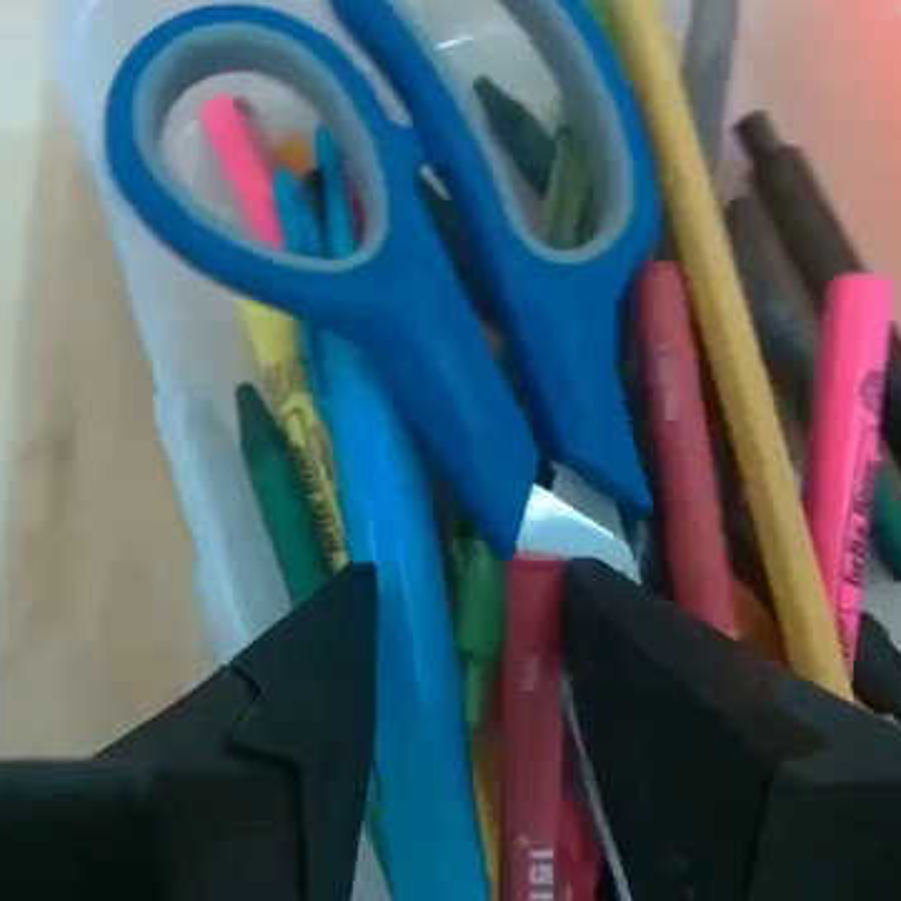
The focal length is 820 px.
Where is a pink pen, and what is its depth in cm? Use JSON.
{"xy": [852, 361], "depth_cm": 11.3}
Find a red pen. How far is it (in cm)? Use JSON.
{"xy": [679, 424], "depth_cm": 11.0}
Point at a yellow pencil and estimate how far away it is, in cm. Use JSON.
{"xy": [646, 46], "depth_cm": 11.9}
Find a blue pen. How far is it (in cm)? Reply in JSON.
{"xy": [406, 641], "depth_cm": 9.9}
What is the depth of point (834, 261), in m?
0.134
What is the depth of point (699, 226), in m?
0.115
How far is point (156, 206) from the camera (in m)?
0.096
